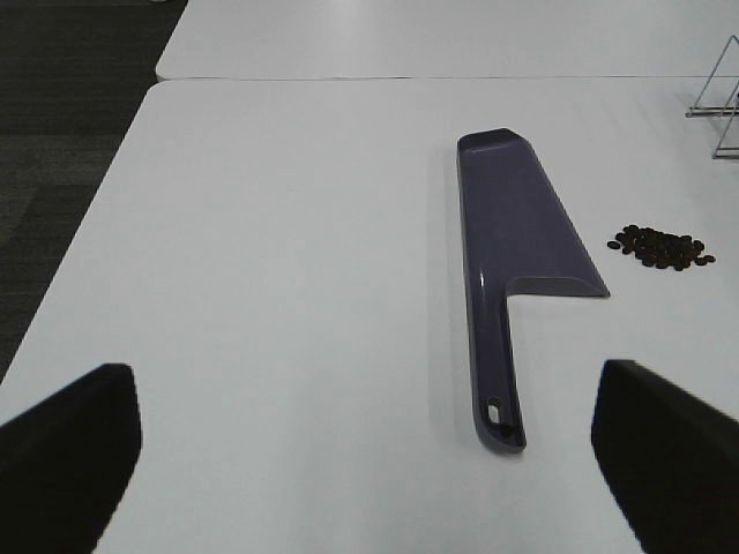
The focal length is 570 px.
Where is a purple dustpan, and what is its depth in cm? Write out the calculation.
Location: (520, 218)
Opposite edges: (465, 293), (607, 286)
Apparent span = √((607 − 465)² + (293 − 286)²) = 142 px
True span ≈ 11.5 cm
Distance from the camera = focal length × true span / apparent span = 570 × 11.5 / 142 = 46.2 cm
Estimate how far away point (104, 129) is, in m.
1.823
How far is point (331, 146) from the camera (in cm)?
58.3
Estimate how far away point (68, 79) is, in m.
2.017
